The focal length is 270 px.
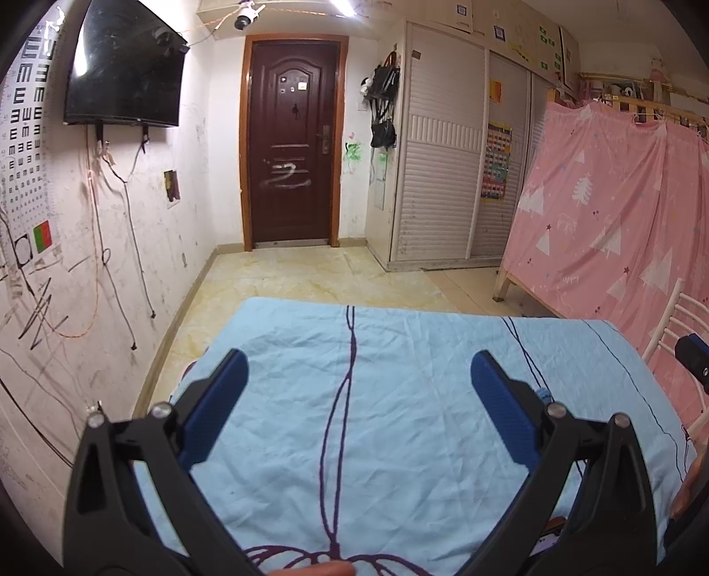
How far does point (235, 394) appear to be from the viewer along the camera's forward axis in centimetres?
9.4

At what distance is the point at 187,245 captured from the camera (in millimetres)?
1590

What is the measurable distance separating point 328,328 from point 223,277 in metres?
1.930

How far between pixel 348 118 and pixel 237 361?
8.011 ft

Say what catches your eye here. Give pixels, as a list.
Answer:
- blue ball [543, 393]

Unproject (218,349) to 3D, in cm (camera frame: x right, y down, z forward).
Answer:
(-14.1, 6.9, 24.2)

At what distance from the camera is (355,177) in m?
2.350

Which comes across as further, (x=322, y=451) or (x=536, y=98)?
(x=536, y=98)

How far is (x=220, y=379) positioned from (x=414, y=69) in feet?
6.890

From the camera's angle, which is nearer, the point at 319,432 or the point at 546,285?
the point at 319,432

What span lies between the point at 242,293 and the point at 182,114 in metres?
1.307

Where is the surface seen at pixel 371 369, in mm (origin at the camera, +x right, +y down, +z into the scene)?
(12, 83, 243)

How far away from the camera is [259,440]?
0.538 ft

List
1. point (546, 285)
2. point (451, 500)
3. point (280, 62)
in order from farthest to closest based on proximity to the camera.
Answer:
point (280, 62) → point (546, 285) → point (451, 500)

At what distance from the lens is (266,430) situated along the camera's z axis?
172 millimetres

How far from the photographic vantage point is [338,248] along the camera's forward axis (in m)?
2.560

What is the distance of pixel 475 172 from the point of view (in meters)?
1.950

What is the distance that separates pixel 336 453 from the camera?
0.534 feet
